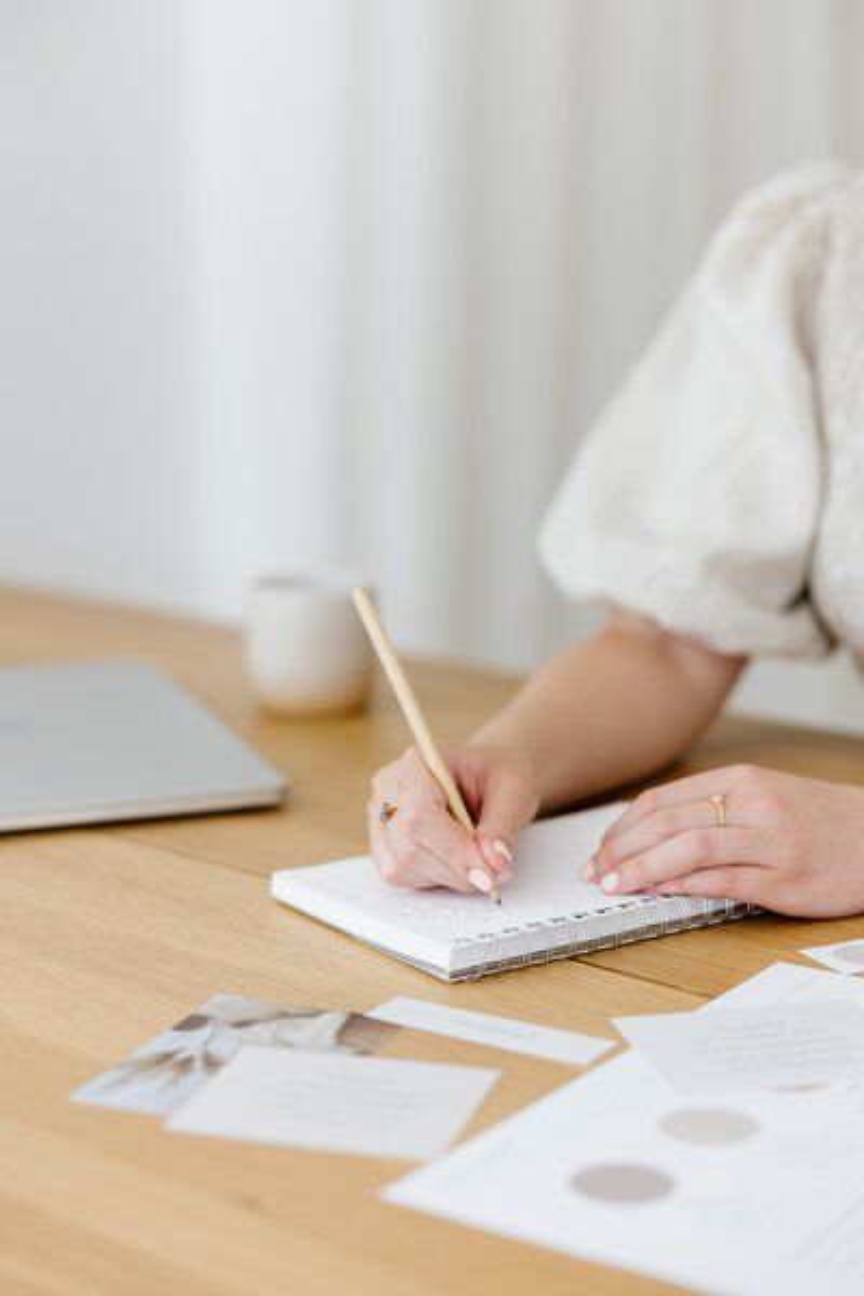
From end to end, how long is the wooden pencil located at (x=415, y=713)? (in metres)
0.16
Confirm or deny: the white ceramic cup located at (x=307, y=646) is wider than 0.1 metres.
no
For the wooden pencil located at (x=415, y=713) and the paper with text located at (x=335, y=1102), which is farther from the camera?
wooden pencil
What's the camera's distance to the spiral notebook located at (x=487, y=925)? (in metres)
1.37
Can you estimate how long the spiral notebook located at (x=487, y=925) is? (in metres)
0.22
